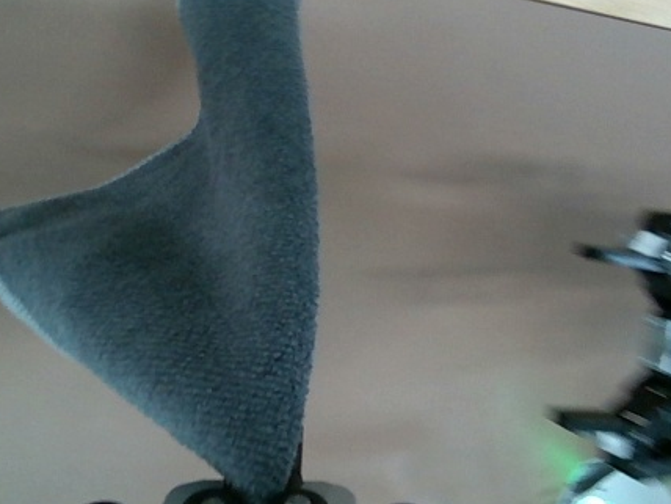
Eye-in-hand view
In this photo, of point column 275, row 93 and the cloth at column 210, row 291, the more distant one is point column 275, row 93.
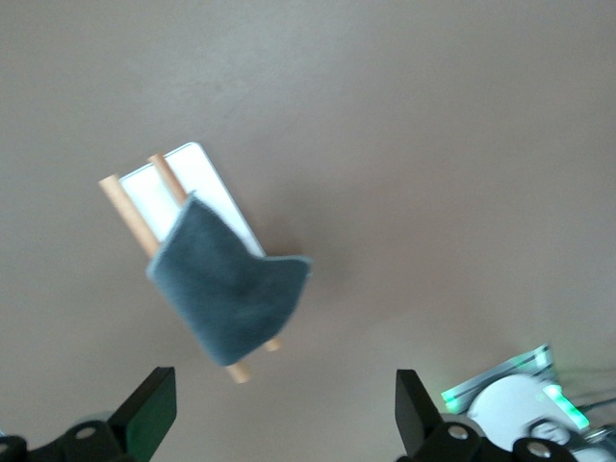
In this photo, of point column 455, row 141 and the cloth at column 229, row 289, the more distant one is point column 455, row 141.
